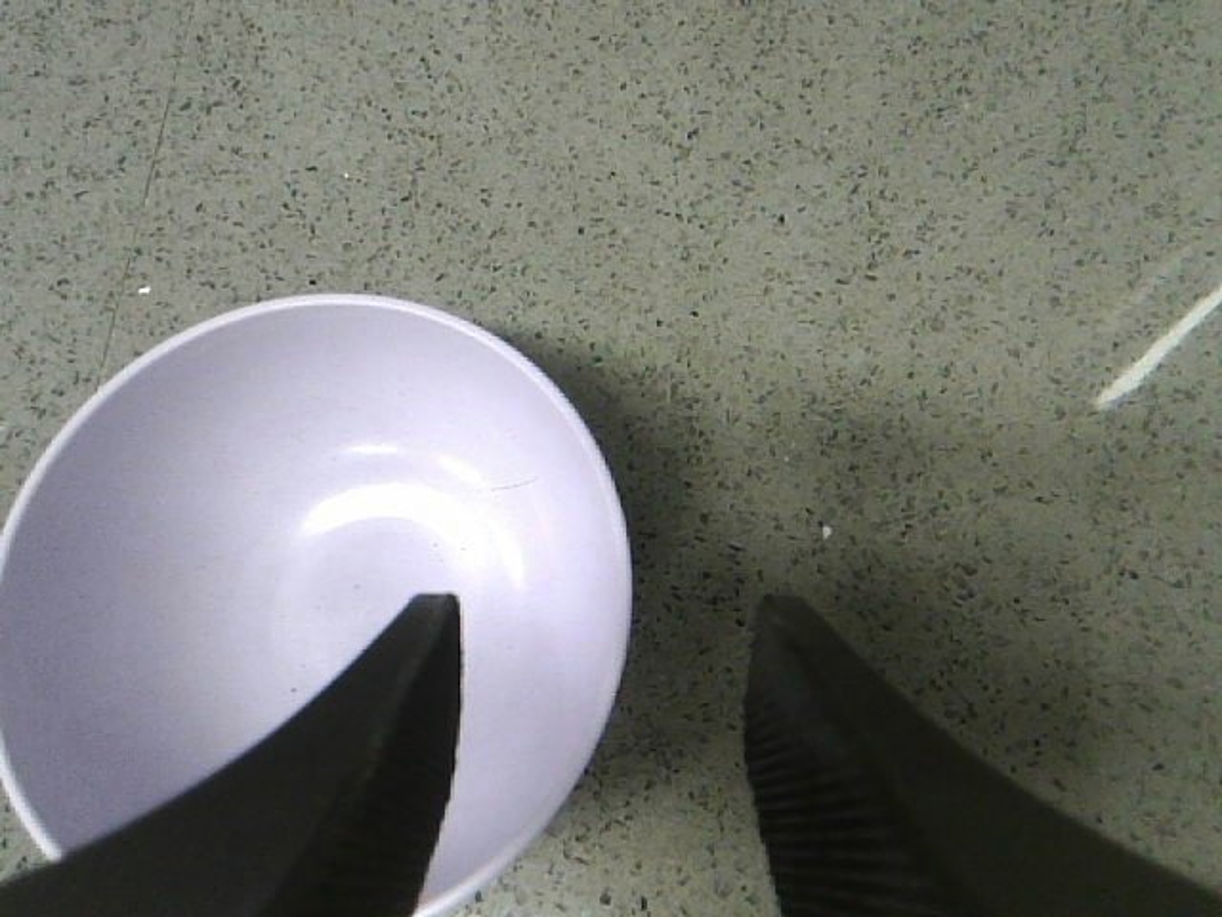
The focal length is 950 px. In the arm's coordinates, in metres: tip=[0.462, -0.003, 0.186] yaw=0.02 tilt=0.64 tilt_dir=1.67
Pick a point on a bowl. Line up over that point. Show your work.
Bowl: at (289, 574)
Where the gripper would land: (624, 674)
Error right in the picture ≈ -0.088 m
Error up in the picture ≈ 0.025 m
Picture right, in the arm's axes = (cos(yaw), sin(yaw)) = (cos(0.02), sin(0.02)) = (1.000, 0.020)
Picture up, in the arm's axes = (-sin(yaw), cos(yaw)) = (-0.020, 1.000)
Move = error right × picture right + error up × picture up = -0.088 × (1.000, 0.020) + 0.025 × (-0.020, 1.000) = (-0.088, 0.023) m
Target = tip + move = (0.462, -0.003) + (-0.088, 0.023) = (0.374, 0.020) m
Length of the move = √((-0.088)² + 0.023²) = 0.091 m
Lined up already (within 0.02 m)? 0.091 ≥ 0.02, so no
